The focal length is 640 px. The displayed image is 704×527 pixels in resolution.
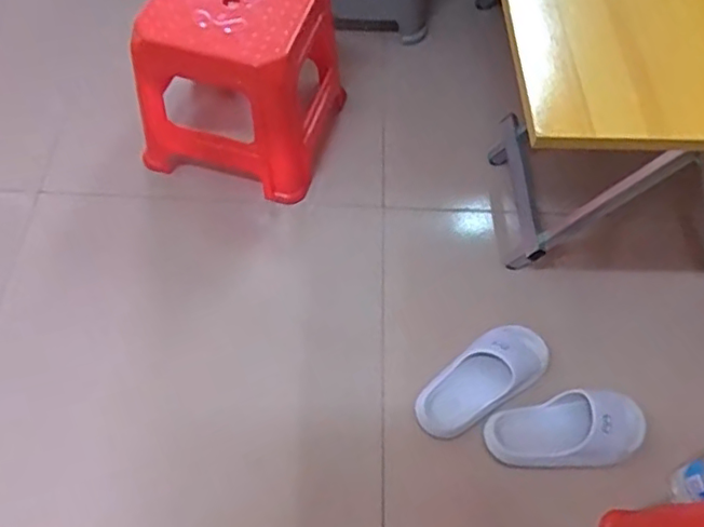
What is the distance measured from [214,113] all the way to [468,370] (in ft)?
2.408

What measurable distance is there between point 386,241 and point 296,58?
34.8cm

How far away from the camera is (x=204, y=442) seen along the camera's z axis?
105.5 centimetres

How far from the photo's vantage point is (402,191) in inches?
48.76

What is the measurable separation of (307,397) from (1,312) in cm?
53.3

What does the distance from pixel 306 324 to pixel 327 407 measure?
14.6 cm

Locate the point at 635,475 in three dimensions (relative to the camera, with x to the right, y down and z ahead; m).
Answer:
(0.393, 0.295, 0.889)

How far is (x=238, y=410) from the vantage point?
3.423 ft

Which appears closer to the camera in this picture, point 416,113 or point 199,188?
point 199,188

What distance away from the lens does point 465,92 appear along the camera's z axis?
1.452m

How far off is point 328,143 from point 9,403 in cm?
72.4

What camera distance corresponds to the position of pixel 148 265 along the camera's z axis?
3.694 ft

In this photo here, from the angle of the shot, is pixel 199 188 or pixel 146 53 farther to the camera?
pixel 199 188

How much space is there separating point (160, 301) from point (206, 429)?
0.242m

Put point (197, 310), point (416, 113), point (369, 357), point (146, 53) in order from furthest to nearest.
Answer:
point (416, 113)
point (197, 310)
point (369, 357)
point (146, 53)

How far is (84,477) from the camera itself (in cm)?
105.3

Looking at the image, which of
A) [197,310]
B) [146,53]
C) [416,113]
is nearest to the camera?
[146,53]

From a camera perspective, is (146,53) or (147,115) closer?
(146,53)

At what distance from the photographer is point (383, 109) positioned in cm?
137.6

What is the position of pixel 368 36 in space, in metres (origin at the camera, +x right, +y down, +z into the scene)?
(0.037, -0.504, 1.419)

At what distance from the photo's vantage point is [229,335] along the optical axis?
107.5cm

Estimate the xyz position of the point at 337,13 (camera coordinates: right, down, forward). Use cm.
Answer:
(-3.1, -52.7, 135.0)

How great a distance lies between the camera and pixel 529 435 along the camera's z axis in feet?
2.974
